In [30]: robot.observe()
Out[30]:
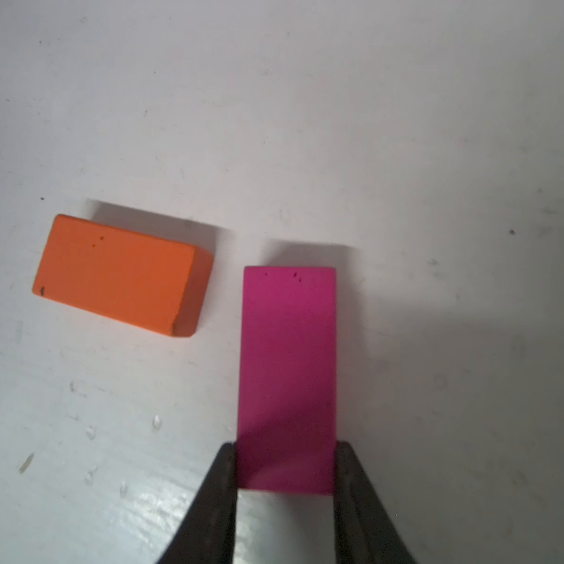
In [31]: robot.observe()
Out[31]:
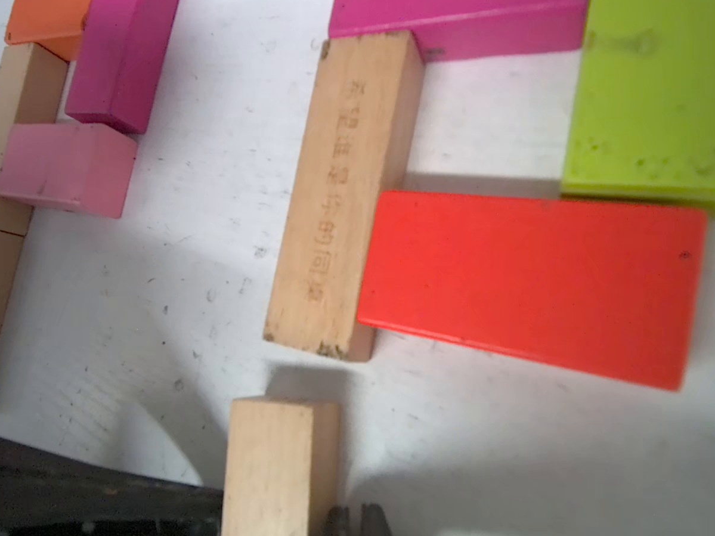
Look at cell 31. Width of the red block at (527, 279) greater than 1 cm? yep
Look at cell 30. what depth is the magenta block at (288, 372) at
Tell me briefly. The depth is 9.1 cm.
